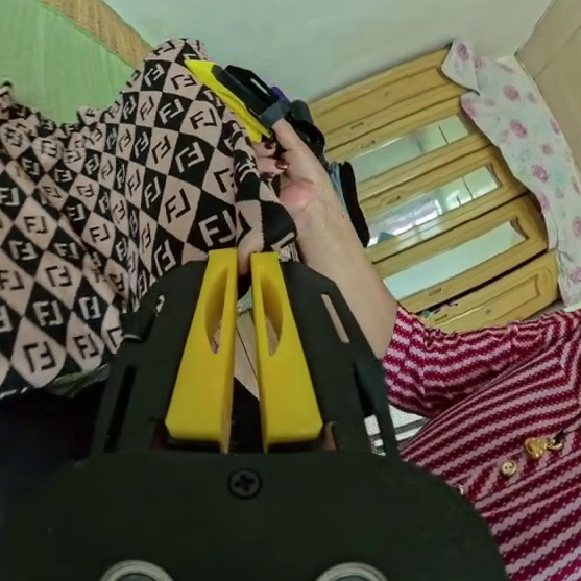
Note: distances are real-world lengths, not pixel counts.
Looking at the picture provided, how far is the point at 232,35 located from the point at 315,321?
1.370 metres

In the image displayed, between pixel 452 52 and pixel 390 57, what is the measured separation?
1.505 feet

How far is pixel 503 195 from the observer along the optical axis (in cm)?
152.1

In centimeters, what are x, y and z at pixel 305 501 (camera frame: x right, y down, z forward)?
(0.4, 4.0, 4.9)

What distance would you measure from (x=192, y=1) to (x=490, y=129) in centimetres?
176.8

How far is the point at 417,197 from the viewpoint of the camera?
1.657 m

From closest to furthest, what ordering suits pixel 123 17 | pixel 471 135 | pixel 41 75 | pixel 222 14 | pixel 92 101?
1. pixel 41 75
2. pixel 92 101
3. pixel 123 17
4. pixel 222 14
5. pixel 471 135

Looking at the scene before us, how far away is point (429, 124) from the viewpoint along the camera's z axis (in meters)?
1.552

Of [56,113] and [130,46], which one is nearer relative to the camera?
[56,113]

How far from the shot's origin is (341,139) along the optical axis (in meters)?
1.660

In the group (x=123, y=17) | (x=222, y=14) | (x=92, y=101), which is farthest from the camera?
(x=222, y=14)

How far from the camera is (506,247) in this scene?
5.113ft

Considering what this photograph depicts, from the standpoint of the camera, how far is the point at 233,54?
3.391 ft

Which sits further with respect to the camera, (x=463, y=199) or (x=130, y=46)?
(x=463, y=199)

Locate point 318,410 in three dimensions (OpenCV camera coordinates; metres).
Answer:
(0.007, 0.030, 0.070)

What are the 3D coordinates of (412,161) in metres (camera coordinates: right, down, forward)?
(0.772, -0.766, 1.622)

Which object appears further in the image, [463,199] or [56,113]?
[463,199]

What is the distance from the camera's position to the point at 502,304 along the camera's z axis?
1.562 m

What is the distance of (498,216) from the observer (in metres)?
1.550

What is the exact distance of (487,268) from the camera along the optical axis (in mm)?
1557

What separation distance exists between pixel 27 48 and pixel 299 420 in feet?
2.260

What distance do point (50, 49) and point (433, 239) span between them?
190.5 centimetres

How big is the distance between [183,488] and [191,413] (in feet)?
0.067
